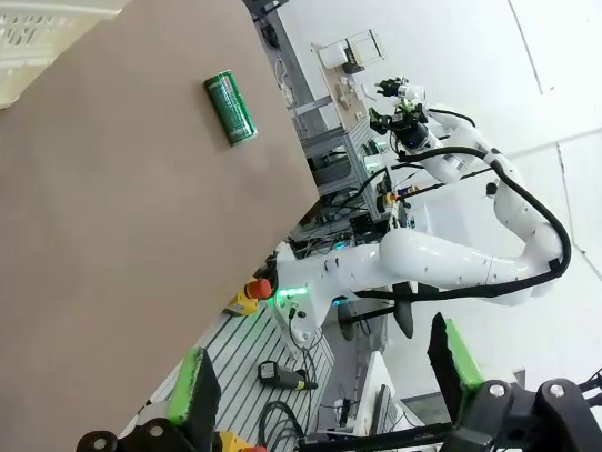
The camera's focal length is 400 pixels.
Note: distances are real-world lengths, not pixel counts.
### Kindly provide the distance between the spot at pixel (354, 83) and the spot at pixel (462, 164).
approximately 219.6 cm

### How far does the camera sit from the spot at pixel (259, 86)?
approximately 92.3 cm

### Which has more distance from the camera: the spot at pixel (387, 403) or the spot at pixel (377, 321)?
the spot at pixel (377, 321)

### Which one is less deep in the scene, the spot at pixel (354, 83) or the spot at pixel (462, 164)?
the spot at pixel (462, 164)

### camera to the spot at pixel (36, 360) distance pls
approximately 28.7 cm

